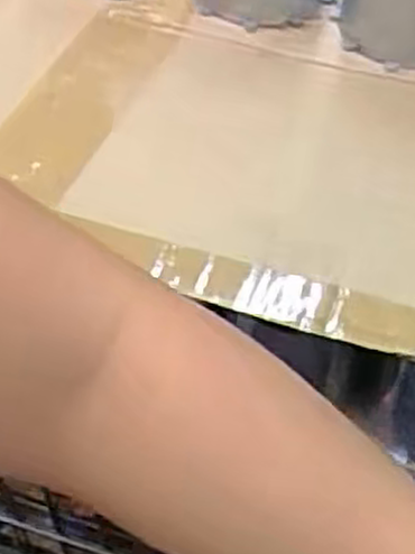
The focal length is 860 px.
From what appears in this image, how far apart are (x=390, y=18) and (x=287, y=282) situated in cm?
20.6

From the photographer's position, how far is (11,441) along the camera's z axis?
264mm

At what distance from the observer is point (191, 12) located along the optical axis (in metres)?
0.60

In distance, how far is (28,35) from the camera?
0.59m

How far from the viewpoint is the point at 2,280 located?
10.00 inches

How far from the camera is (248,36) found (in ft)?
1.93

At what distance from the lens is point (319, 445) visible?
0.917 ft

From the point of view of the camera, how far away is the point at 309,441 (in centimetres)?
27.7

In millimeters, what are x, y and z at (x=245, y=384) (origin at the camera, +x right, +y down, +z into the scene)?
(12, 35, 273)

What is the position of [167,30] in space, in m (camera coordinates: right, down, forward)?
(-0.026, -0.163, 0.597)

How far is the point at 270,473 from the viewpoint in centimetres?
26.8

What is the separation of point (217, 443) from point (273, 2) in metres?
0.43

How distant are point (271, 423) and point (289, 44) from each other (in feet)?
1.24

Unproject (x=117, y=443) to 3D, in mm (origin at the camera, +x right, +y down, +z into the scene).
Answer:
(-28, 52, 265)

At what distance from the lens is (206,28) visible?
59.7cm
